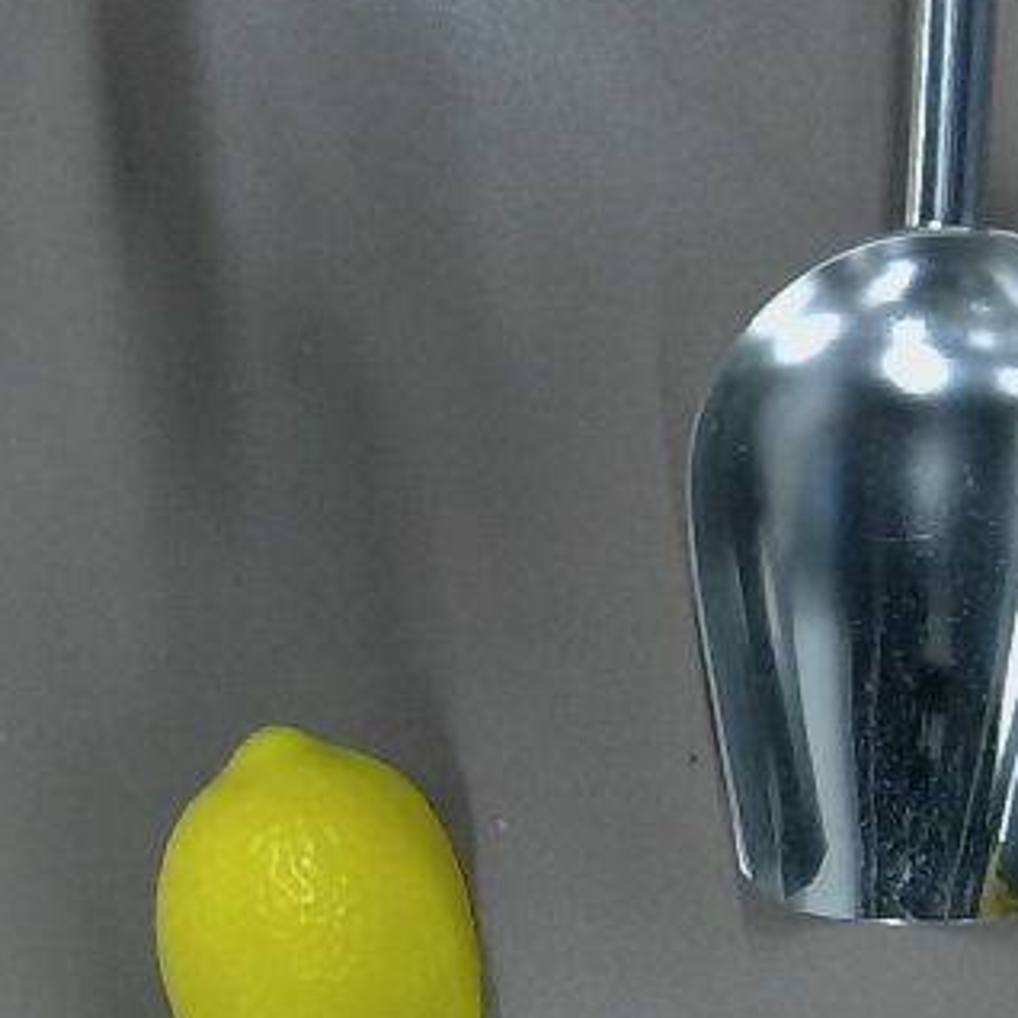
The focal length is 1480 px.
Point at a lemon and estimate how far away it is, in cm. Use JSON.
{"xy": [318, 942], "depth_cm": 28.3}
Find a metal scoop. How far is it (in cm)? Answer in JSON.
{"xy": [945, 436], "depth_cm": 29.8}
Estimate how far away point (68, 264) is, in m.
0.362
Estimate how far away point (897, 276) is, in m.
0.292
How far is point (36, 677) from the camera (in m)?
0.358
